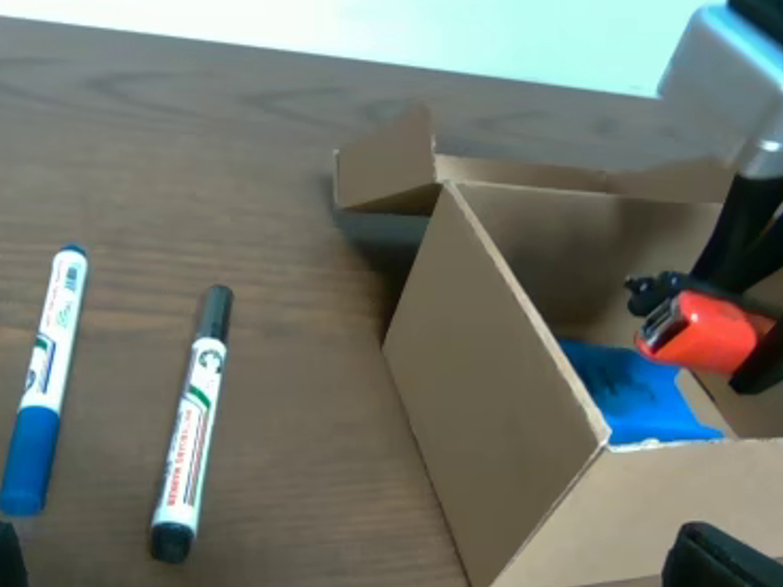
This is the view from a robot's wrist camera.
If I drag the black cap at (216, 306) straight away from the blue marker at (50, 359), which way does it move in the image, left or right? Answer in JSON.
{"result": "right"}

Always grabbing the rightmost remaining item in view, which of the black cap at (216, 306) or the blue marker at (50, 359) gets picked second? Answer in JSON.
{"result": "the blue marker"}

